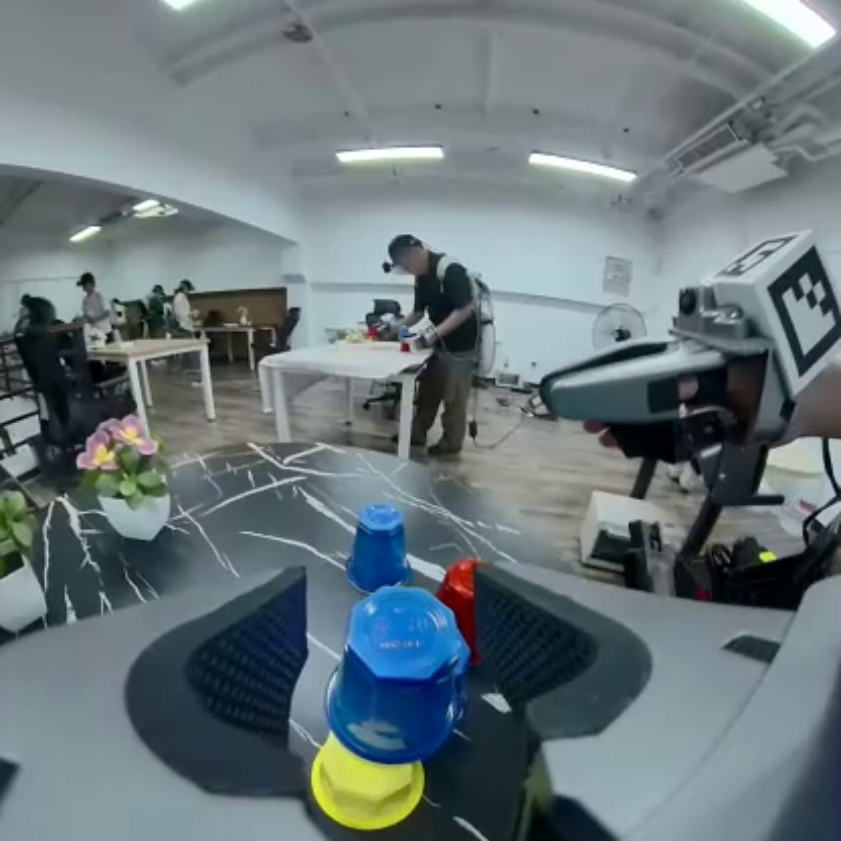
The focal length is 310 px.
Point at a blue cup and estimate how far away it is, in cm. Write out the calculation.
Pixel: (377, 565)
Edges: (352, 551), (404, 544)
Apparent span = sqrt((404 - 352)**2 + (551 - 544)**2) = 52 px
Physical span ~ 5.4 cm
Depth = focal length * physical span / apparent span = 310 * 5.4 / 52 = 32.2 cm
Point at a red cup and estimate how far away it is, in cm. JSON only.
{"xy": [457, 585], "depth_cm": 22.6}
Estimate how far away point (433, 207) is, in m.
3.739
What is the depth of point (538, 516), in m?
1.588
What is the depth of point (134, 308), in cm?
394.0
